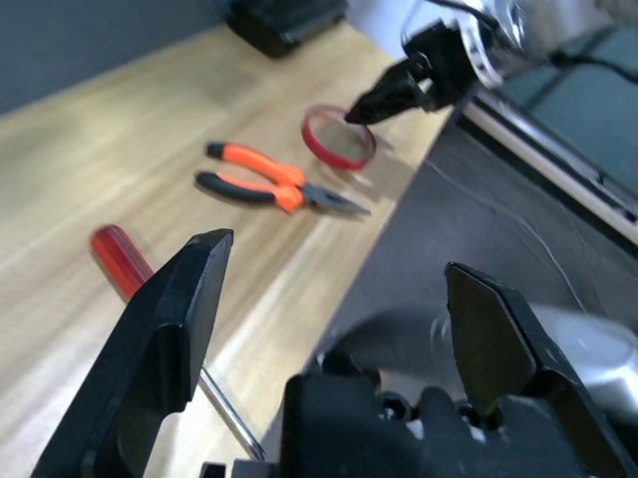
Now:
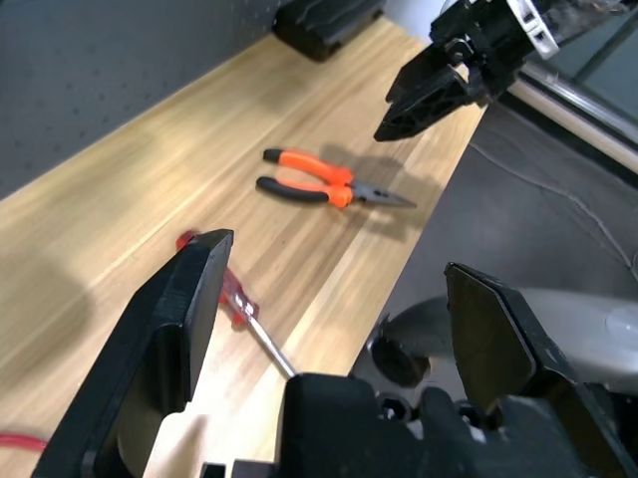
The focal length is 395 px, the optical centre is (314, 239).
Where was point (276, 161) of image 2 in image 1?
[219, 157]
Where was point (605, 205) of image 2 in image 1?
[550, 229]
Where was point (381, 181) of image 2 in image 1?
[334, 186]
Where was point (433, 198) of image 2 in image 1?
[388, 207]
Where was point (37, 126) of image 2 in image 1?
out of view
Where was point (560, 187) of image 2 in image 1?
[510, 210]
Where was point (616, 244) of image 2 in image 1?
[559, 266]
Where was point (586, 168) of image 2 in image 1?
[533, 193]
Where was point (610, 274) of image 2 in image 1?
[554, 294]
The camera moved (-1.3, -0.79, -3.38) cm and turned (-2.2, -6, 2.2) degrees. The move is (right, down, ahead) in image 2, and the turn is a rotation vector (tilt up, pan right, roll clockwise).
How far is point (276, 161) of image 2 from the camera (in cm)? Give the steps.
Same point in image 1: (219, 157)
Lens distortion: small
Without the rotation = (219, 157) rotated by (2.2, 6, -2.2) degrees = (258, 146)
Disparity in x = 258 - 276 = -18 px
Pixels from centre = 258 - 314 = -56 px
Depth = (focal length · move right - pixels from centre · move ahead) / disparity = (395 · (-1.3) - (-56) · (-3.38)) / (-18) = (-513.5 - 189.28) / (-18) = -702.78 / (-18) = 39.0 cm
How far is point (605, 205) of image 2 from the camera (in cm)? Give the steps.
Same point in image 1: (550, 229)
Lens distortion: small
Without the rotation = (550, 229) rotated by (2.2, 6, -2.2) degrees = (610, 202)
Disparity in x = 610 - 605 = 5 px, too small to triangulate
Depth by eye ≈ 152.3 cm
